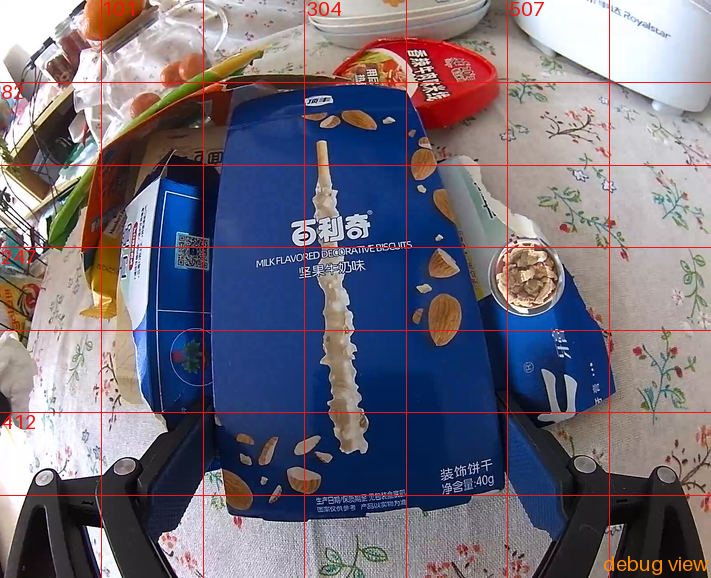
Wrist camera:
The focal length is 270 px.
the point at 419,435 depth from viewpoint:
8 cm
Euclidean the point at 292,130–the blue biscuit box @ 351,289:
8 cm
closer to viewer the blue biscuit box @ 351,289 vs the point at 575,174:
the blue biscuit box @ 351,289
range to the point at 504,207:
12 cm
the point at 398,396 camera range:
9 cm
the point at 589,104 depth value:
15 cm
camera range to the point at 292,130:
12 cm
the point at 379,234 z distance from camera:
10 cm
